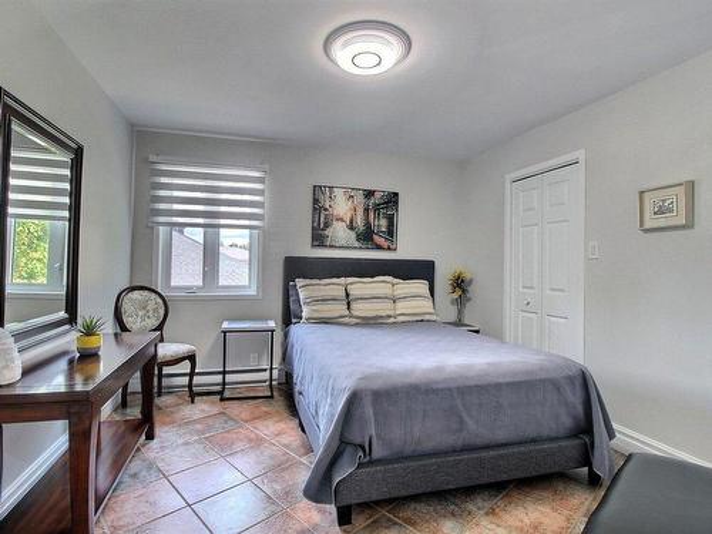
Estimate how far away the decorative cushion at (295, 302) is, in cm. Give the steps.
Endpoints: (293, 280), (297, 322)
Real size ≈ 39.6 cm
Apparent size = √((297 - 293)² + (322 - 280)²) = 42 px
Focal length ≈ 380 px
Distance from the camera = focal length · real size / apparent size = 380 · 39.6 / 42 = 358.3 cm
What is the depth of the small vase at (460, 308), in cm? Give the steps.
Endpoints: (460, 295), (460, 323)
Real size ≈ 31.7 cm
Apparent size = 323 - 295 = 28 px
Distance from the camera = focal length · real size / apparent size = 380 · 31.7 / 28 = 430.2 cm
